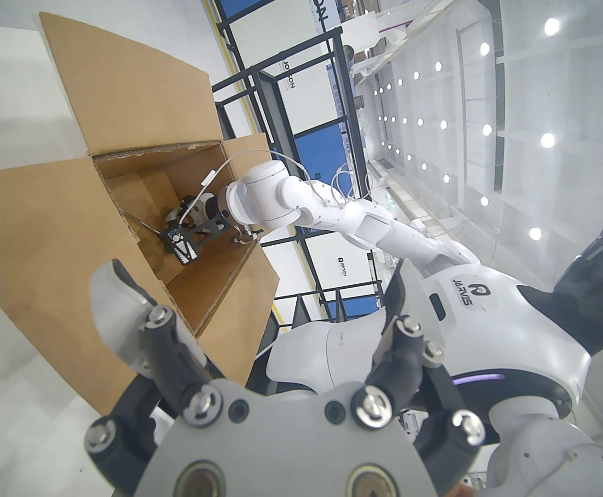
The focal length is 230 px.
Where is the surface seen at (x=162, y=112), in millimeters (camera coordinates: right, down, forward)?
(-164, -182, 285)

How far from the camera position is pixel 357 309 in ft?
12.530

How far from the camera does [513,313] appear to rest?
35.2 centimetres

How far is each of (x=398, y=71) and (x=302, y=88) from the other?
4.155 metres

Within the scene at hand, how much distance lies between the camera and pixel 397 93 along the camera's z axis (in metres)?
5.301

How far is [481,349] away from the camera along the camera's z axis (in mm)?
339

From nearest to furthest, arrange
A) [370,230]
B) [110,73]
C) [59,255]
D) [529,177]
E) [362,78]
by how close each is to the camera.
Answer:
[59,255]
[110,73]
[370,230]
[529,177]
[362,78]

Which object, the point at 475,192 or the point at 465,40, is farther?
the point at 475,192

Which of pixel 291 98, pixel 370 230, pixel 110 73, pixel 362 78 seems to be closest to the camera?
pixel 110 73

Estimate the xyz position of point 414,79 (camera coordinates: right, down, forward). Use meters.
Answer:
(2.808, -3.846, 4.779)

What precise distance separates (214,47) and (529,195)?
5.025m

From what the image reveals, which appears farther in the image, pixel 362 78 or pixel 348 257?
pixel 362 78

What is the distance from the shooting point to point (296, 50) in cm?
80.6

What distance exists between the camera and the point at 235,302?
0.380m

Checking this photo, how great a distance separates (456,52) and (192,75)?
559.6 centimetres

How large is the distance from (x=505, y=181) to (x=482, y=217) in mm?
783

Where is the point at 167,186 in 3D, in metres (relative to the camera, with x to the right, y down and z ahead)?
(-0.266, -0.146, 0.492)

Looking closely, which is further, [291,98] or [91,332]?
[291,98]

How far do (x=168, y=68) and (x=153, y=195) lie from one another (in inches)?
9.21

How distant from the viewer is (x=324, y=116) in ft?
9.056

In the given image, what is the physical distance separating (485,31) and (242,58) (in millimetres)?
3816

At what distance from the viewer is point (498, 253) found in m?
3.957

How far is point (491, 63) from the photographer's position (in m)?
3.178
